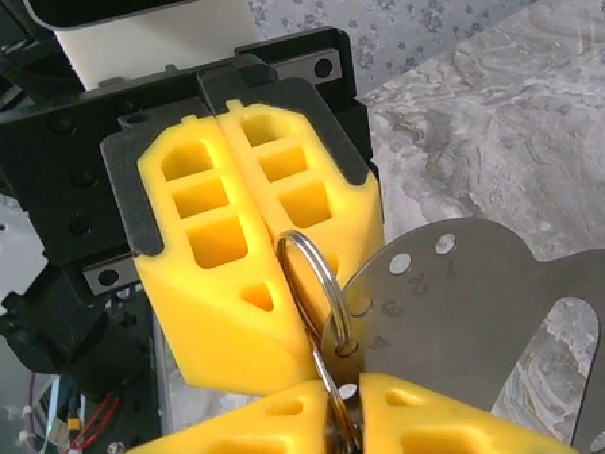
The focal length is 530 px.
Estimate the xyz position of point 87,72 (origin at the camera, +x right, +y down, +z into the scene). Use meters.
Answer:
(-0.059, -0.042, 0.146)

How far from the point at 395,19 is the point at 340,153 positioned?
69.5 cm

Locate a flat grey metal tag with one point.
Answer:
[486, 308]

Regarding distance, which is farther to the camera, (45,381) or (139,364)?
(45,381)

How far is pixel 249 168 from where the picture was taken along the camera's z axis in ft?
0.37

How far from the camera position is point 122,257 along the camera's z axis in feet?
0.53

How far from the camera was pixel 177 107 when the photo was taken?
137 millimetres

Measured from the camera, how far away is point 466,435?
0.07 m

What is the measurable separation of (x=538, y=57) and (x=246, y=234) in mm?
634

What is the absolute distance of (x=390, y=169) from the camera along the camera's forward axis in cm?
58.7

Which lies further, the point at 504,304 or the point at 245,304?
the point at 504,304

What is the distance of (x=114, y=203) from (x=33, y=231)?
31.9 centimetres

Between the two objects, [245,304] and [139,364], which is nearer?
[245,304]

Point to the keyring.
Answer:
[326,285]

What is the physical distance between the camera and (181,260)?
100mm

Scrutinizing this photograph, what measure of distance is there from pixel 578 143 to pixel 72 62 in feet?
1.58

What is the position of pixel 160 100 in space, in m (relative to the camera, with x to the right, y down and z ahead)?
(-0.037, -0.033, 0.140)

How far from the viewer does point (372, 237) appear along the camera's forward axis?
0.347 feet

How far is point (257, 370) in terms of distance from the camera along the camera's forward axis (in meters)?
0.10
